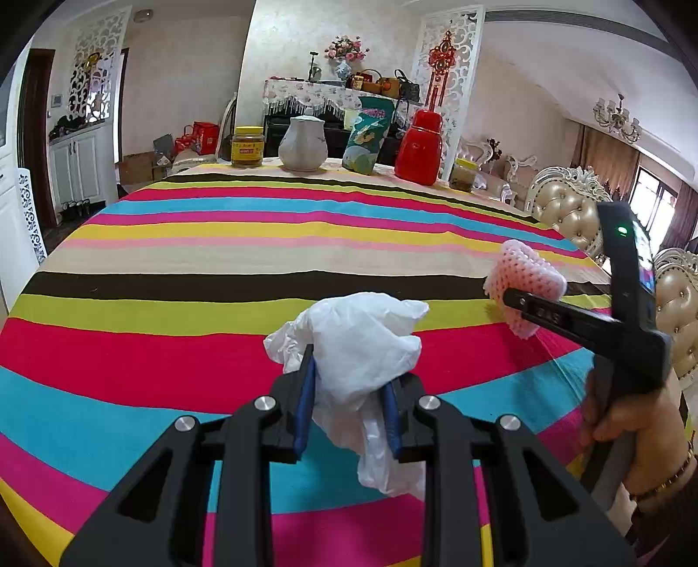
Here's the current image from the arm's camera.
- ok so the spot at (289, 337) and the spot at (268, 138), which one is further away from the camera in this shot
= spot at (268, 138)
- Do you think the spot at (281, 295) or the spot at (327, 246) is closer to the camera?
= spot at (281, 295)
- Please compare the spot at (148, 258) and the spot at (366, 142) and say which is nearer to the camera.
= spot at (148, 258)
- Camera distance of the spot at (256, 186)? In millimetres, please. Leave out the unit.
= 491
